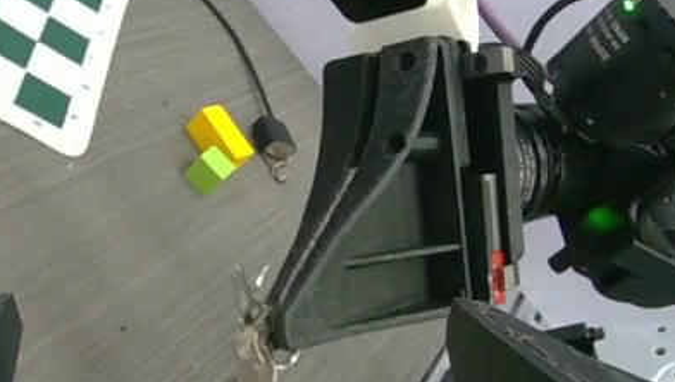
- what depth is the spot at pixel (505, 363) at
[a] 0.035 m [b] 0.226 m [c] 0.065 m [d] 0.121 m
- [d]
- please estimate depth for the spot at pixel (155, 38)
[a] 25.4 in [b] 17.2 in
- [a]
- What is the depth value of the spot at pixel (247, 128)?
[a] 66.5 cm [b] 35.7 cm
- [a]
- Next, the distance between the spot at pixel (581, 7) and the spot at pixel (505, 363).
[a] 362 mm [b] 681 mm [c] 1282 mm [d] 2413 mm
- [b]
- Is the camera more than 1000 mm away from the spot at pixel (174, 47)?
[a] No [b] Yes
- [a]
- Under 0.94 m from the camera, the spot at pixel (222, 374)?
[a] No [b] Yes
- [b]
